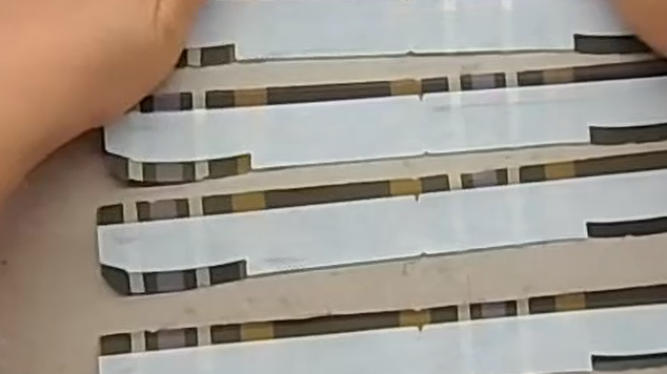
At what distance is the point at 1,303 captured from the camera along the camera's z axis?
319mm

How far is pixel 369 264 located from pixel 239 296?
57mm

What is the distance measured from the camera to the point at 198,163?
32.4cm

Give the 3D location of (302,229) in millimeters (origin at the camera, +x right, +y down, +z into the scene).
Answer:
(-13, 18, 327)

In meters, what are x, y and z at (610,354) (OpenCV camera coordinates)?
(0.123, 0.074, 0.325)

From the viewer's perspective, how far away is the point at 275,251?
32.5 cm

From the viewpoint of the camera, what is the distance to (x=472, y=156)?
33.3 centimetres

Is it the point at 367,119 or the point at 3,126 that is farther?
the point at 367,119

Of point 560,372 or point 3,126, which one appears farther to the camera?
point 560,372

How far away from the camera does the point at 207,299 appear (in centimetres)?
32.3

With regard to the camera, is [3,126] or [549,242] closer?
[3,126]

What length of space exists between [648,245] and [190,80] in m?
0.214

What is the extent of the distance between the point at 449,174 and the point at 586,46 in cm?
8.6

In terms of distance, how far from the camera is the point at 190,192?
0.324 m

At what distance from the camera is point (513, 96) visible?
335 mm

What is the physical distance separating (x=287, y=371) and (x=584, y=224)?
0.145m

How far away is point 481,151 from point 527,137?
0.022 m

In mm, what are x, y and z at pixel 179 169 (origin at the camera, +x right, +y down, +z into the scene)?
(-63, -7, 323)

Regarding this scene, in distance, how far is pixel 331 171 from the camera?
0.328 meters

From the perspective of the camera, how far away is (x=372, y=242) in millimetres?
328

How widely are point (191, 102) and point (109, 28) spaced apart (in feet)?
0.157
